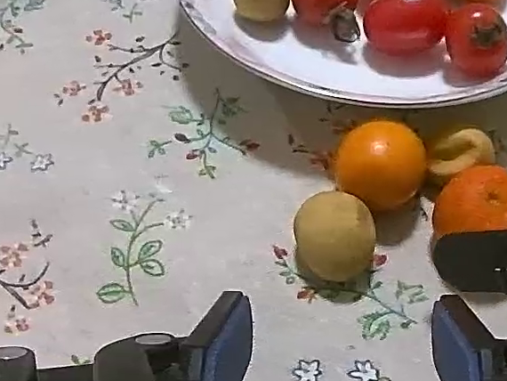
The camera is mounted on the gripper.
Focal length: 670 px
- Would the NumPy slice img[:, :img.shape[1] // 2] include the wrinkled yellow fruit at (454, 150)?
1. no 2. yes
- 1
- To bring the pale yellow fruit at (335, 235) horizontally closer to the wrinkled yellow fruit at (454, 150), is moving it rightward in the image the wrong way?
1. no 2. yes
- 1
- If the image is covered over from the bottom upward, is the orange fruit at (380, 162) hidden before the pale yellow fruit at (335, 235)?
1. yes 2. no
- 2
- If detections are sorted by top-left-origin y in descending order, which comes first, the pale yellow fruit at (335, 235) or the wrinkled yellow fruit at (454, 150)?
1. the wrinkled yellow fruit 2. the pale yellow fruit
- 2
